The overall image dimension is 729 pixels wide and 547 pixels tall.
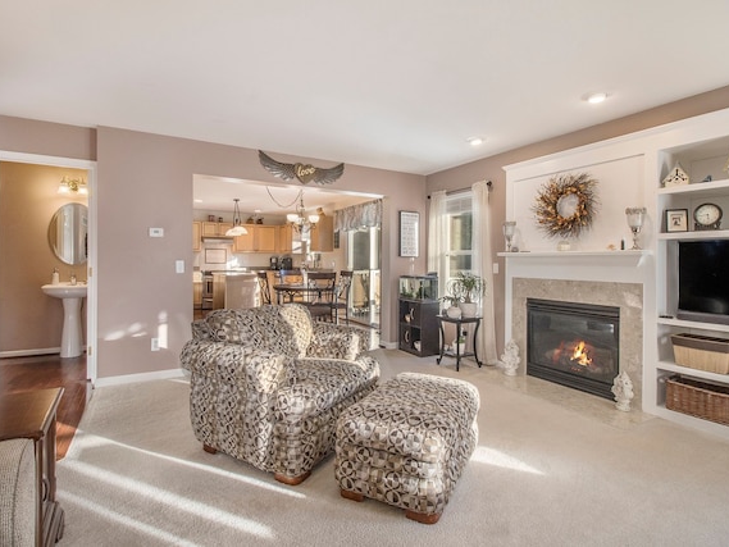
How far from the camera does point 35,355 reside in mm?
5268

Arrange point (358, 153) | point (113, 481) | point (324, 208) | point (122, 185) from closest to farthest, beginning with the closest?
point (113, 481) → point (122, 185) → point (358, 153) → point (324, 208)

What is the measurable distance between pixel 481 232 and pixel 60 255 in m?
5.32

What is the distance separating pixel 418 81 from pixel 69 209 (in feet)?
16.3

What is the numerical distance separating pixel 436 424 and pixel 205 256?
27.8 ft

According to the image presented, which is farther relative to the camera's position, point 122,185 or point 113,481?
point 122,185

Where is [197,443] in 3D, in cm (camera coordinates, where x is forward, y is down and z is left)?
(269, 110, 107)

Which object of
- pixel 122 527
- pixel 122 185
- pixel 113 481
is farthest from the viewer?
pixel 122 185

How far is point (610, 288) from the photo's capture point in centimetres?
357

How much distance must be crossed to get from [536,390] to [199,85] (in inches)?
151

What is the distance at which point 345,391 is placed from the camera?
2450 mm

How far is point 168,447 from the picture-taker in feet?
8.68

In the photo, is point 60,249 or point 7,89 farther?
point 60,249

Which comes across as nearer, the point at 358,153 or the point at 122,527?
the point at 122,527

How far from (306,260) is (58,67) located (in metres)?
7.03

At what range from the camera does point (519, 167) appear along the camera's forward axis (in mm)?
4346

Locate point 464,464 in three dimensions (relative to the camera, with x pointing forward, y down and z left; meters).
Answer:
(2.17, 1.01, -0.53)

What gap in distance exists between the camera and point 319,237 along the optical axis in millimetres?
8571

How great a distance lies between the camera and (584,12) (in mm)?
2089

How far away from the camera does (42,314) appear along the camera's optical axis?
532 centimetres

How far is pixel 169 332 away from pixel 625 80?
4541 mm

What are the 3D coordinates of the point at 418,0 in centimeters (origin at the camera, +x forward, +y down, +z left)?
(203, -135, -27)

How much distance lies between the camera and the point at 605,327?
366 cm
